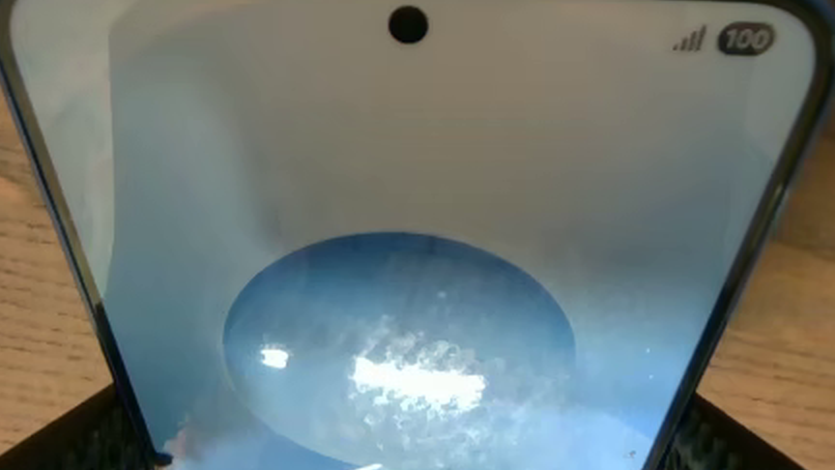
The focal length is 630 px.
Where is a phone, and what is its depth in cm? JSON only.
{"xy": [416, 169], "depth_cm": 6.8}
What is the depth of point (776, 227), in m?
0.09
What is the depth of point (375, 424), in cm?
8.6
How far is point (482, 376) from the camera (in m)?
0.08
